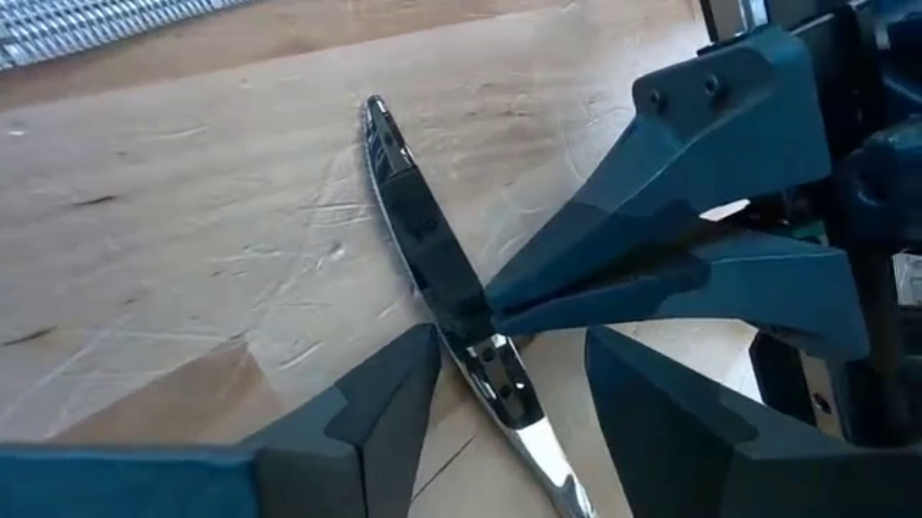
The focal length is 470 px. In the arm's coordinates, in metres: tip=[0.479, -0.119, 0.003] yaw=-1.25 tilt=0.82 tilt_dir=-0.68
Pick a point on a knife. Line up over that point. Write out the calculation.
Knife: pixel (481, 350)
Spot straight below the gripper: (500, 343)
Offset right in the picture ≈ -0.002 m
Offset up in the picture ≈ -0.002 m
Picture right, in the arm's axes = (cos(yaw), sin(yaw)) = (cos(-1.25), sin(-1.25)) = (0.315, -0.949)
Picture up, in the arm's axes = (-sin(yaw), cos(yaw)) = (0.949, 0.315)
Move = offset right · picture right + offset up · picture up = -0.002 · (0.315, -0.949) + (-0.002) · (0.949, 0.315) = (-0.003, 0.001) m
New position = tip + move = (0.479, -0.119) + (-0.003, 0.001) = (0.476, -0.118) m
Length of the move = √((-0.003)² + 0.001²) = 0.003 m
Lined up before the move (within 0.02 m)? 0.003 < 0.02, so yes
